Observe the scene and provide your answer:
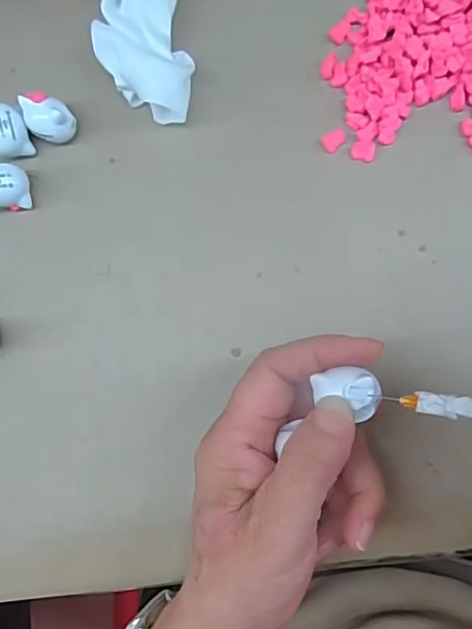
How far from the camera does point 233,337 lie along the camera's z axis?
0.914 ft

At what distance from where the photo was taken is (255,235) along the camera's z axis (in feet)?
0.935

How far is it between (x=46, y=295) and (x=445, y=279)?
20.7 centimetres

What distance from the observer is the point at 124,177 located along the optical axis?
0.302 metres

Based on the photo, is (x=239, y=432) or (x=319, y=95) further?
(x=319, y=95)

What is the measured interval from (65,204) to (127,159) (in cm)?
4.1

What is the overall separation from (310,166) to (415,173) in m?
0.053

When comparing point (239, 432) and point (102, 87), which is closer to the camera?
point (239, 432)

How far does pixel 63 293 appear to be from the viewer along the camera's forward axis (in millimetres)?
296

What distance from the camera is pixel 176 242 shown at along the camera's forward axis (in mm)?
290

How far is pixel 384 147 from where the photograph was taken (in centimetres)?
27.9

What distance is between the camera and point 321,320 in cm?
27.3

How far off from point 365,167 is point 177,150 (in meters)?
0.099

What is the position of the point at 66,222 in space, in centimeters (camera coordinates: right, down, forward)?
(-9.0, -4.7, 30.1)

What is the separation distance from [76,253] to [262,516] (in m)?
0.178

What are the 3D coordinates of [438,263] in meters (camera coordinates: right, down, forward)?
(0.101, -0.025, 0.267)

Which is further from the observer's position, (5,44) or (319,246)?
(5,44)

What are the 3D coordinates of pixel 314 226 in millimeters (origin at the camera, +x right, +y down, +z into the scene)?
(41, -44, 280)

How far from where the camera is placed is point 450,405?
0.167m

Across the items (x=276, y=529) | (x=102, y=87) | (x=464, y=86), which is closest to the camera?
(x=276, y=529)

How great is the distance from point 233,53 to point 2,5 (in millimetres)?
133

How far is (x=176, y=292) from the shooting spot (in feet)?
0.937

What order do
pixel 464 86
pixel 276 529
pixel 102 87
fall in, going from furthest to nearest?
pixel 102 87 → pixel 464 86 → pixel 276 529
